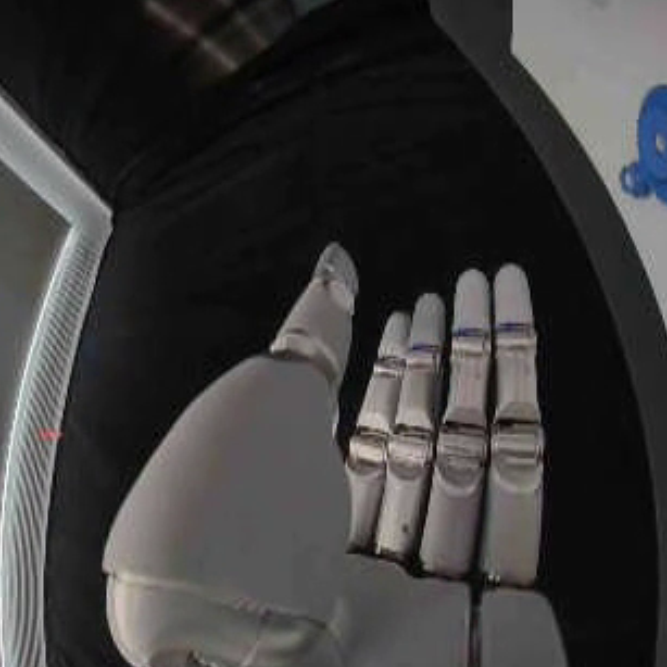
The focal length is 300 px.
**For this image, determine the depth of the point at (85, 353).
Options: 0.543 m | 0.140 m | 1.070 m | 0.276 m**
1.070 m

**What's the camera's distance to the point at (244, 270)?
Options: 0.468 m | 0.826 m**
0.826 m

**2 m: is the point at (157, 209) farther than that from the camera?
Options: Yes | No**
No

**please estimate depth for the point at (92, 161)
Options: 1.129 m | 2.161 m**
1.129 m

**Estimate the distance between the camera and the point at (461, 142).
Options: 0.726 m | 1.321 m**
0.726 m

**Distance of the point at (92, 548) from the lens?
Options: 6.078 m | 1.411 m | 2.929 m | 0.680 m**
0.680 m

